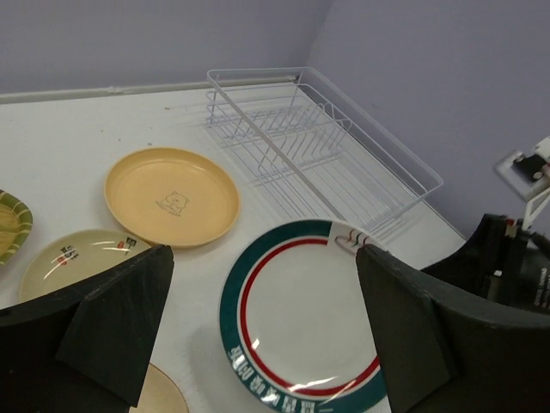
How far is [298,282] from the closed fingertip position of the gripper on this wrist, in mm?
222

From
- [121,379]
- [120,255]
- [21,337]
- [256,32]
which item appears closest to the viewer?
[21,337]

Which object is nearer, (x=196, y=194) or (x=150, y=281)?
(x=150, y=281)

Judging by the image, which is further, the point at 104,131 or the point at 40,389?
the point at 104,131

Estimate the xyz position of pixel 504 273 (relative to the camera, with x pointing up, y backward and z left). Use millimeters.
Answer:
(-49, -264, -180)

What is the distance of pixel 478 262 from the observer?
11.33 inches

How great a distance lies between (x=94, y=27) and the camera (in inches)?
22.18

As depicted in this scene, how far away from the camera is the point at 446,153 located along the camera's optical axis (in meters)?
0.784

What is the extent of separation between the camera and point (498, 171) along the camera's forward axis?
0.941 feet

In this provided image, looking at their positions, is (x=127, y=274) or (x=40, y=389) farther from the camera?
(x=127, y=274)

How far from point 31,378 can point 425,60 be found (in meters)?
0.873

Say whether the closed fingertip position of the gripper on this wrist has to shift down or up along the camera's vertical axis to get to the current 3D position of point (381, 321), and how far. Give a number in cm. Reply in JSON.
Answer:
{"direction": "down", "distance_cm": 2.2}

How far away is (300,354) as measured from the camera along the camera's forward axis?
0.341 metres

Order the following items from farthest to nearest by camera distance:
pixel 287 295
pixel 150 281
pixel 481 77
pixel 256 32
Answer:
pixel 256 32 → pixel 481 77 → pixel 287 295 → pixel 150 281

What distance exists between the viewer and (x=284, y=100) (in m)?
0.873

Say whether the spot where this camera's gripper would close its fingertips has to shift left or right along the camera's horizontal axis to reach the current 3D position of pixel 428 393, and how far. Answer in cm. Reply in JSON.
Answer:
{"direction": "right", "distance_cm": 4.2}

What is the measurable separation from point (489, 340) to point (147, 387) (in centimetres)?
37.1

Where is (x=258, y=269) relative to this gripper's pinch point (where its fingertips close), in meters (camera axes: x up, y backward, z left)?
(-0.045, -0.205, 0.014)

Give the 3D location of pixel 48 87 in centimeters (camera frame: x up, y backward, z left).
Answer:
(22.0, -58.8, 40.5)

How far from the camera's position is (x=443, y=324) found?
0.073 metres

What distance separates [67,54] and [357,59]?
657mm

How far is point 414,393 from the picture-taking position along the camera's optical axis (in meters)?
0.089

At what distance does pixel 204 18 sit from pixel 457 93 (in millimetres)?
561

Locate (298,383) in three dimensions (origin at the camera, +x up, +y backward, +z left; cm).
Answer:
(-16.9, -32.9, -2.1)

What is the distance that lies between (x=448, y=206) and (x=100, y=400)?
86.4 cm

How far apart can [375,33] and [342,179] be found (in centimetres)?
38.9

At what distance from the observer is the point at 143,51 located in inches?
25.66
